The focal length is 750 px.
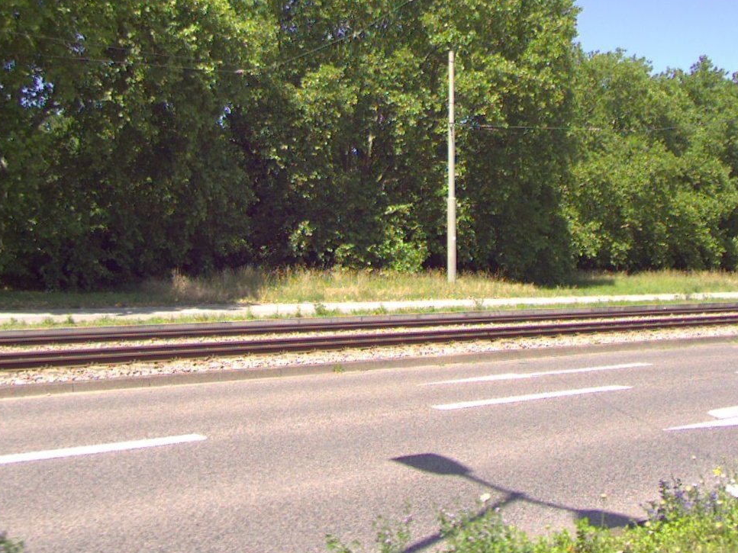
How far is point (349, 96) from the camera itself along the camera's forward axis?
35357 millimetres

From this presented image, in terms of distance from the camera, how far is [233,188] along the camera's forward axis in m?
33.2

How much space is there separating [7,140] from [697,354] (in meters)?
16.7

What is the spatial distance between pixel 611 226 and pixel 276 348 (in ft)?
224

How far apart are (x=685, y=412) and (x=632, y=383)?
1.79m

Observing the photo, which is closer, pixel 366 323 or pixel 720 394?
pixel 720 394

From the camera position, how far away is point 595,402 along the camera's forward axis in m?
8.73

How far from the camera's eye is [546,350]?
14.6 meters

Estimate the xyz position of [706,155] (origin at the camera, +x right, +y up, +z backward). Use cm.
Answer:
(3004, 1053, -7162)

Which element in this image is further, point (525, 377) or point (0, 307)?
point (0, 307)

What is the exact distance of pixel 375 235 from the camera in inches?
1488

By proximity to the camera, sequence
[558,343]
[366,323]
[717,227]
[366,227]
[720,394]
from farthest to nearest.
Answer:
[717,227], [366,227], [366,323], [558,343], [720,394]

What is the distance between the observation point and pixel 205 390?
30.6 feet

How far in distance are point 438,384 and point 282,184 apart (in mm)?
30151

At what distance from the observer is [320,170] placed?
35.6 metres

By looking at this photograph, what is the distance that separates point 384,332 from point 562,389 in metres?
6.67

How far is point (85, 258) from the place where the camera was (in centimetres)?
2542

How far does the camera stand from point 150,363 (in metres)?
10.6

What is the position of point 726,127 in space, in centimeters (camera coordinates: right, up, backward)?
(3427, 1394, -7718)

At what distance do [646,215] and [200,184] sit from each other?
1923 inches

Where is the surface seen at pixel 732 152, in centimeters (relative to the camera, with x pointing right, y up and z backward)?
(3607, 1202, -8006)

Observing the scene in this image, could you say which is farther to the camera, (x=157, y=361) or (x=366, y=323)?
(x=366, y=323)

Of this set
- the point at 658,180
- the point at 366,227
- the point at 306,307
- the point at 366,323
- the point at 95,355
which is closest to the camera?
the point at 95,355
